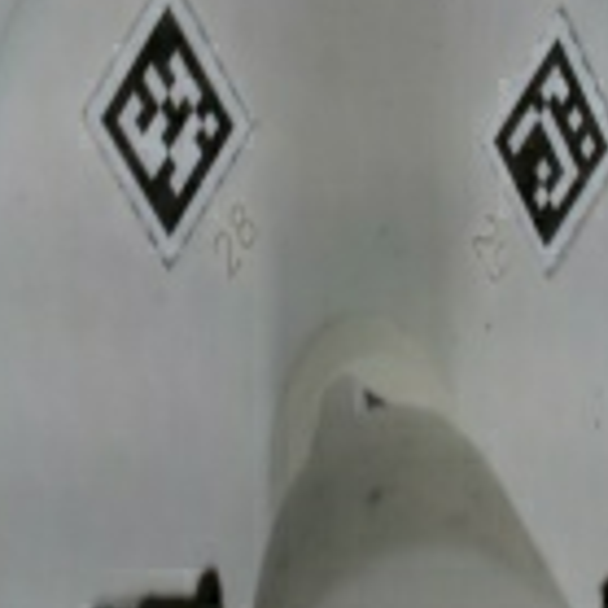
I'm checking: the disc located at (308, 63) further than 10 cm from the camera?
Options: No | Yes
Yes
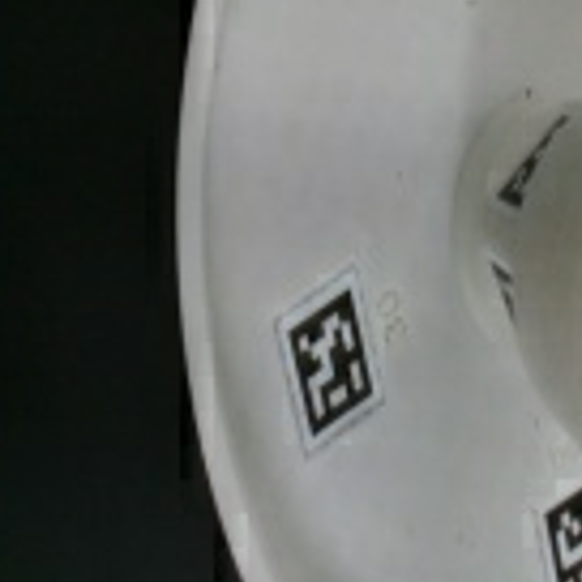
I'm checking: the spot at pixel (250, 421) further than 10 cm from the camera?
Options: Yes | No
Yes
